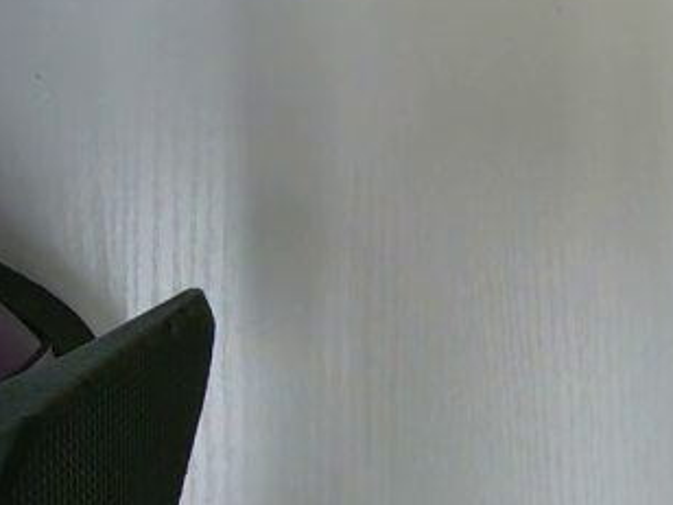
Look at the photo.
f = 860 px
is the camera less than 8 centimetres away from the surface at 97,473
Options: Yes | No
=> No
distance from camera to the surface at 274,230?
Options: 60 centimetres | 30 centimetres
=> 30 centimetres
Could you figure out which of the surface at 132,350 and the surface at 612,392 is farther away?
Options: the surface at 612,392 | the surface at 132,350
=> the surface at 612,392
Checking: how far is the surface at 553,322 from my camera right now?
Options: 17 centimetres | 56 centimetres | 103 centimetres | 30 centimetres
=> 30 centimetres
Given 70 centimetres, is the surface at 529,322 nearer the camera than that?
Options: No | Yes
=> Yes
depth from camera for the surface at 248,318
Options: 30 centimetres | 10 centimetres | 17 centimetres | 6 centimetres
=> 30 centimetres
